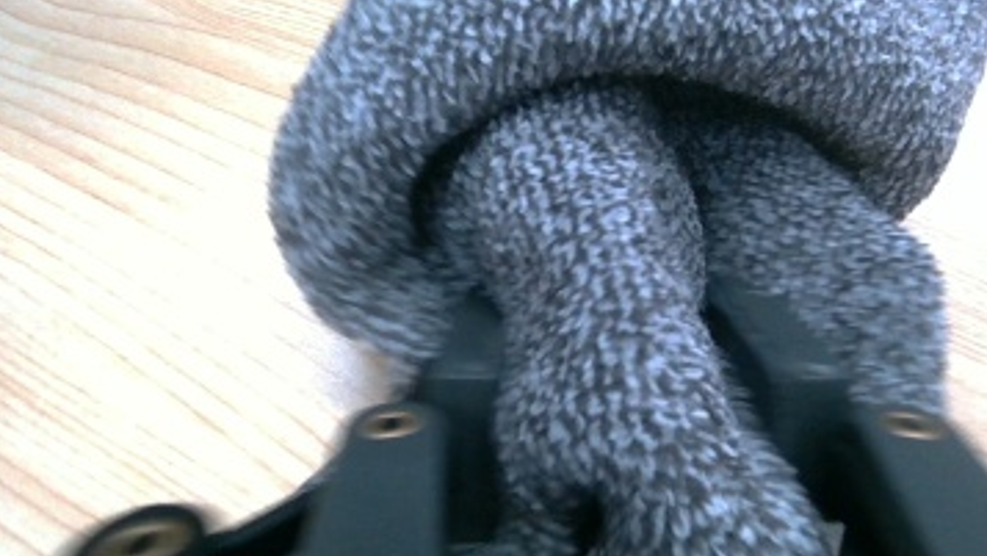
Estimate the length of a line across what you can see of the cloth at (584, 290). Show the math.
Actual span ≈ 9.0 cm
Endpoints: (302, 290), (941, 290)
Span in pixels = 941 - 302 = 639 px
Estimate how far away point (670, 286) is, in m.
0.071
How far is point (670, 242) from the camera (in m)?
0.076
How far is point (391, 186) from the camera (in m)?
0.077
